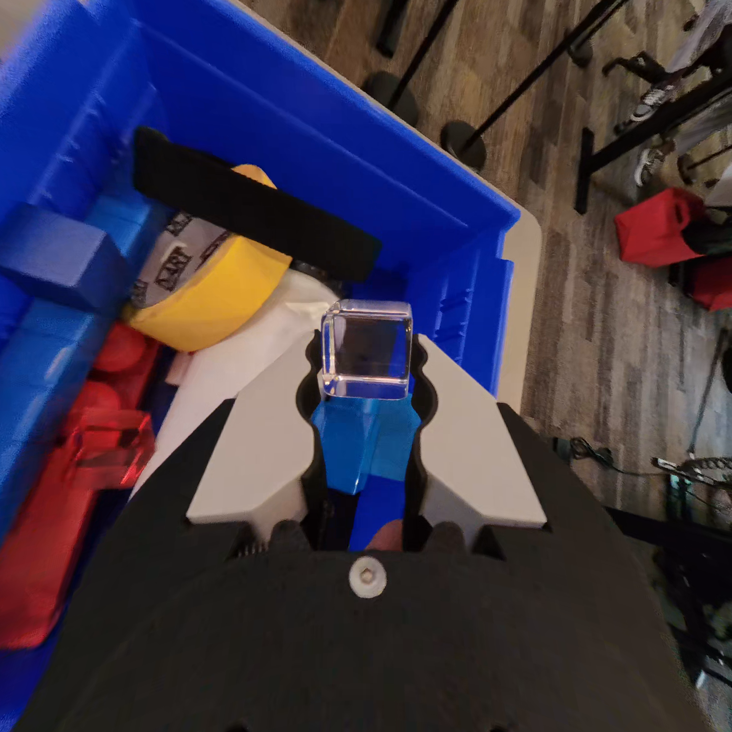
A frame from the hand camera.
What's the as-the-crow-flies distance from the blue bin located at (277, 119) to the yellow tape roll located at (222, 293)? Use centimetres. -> 10.4 cm or so.
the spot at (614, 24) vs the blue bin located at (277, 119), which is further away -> The spot at (614, 24) is further.
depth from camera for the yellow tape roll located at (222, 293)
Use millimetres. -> It's roughly 126 mm from the lens.
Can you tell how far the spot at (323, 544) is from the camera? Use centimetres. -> It's 21.0 cm away.
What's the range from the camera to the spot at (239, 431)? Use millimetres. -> 82 mm, roughly.
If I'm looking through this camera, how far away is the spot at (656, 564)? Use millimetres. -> Looks like 1680 mm.
